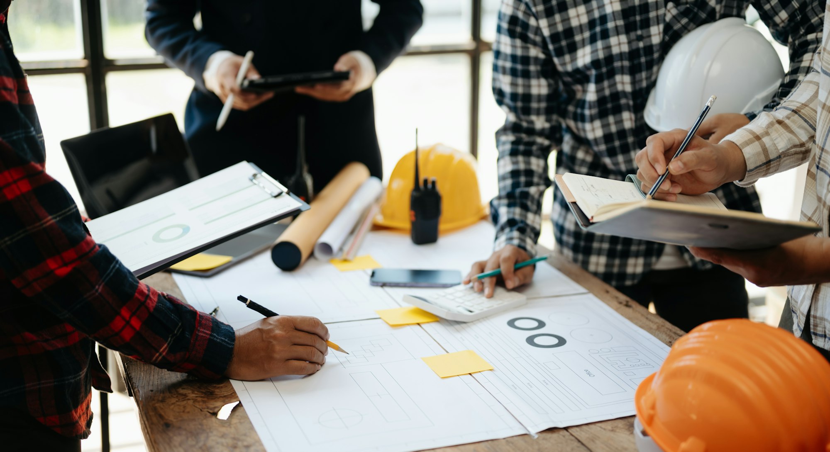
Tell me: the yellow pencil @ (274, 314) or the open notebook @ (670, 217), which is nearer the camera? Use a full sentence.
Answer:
Between the yellow pencil @ (274, 314) and the open notebook @ (670, 217), the one closer to the camera is the open notebook.
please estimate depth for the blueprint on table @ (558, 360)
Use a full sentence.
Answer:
The camera sees the blueprint on table @ (558, 360) at a depth of 1.28 m.
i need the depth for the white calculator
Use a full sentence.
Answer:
The depth at the white calculator is 1.45 m.
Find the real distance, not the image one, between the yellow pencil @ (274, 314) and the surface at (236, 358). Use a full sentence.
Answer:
Measured in 3D, the distance from the yellow pencil @ (274, 314) to the surface at (236, 358) is 0.10 m.
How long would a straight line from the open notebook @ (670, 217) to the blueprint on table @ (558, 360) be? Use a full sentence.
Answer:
Between the open notebook @ (670, 217) and the blueprint on table @ (558, 360), the distance is 0.34 m.
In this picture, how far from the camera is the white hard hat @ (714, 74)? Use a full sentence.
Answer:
The camera sees the white hard hat @ (714, 74) at a depth of 1.44 m.
